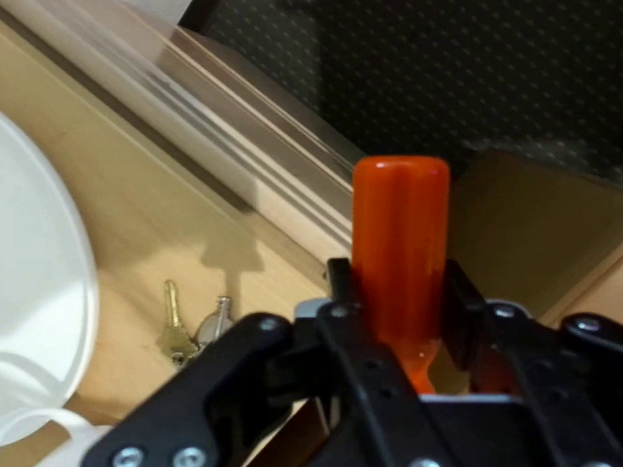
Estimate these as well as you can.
Q: Which has more distance from the camera: pixel column 480, row 448 or pixel column 145, row 294?
A: pixel column 145, row 294
Q: From the camera, how far is pixel column 438, row 256?
A: around 15.5 cm
Q: What is the distance between the camera and pixel column 69, row 416?
A: around 32.8 cm
Q: What's the range from the camera to pixel column 237, row 359?
A: around 10.5 cm
Q: Where along the depth axis is pixel column 358, row 152, counting from the camera?
A: around 85.5 cm
Q: Could you estimate how far pixel column 367, row 103 is from the camera?
A: around 92.9 cm
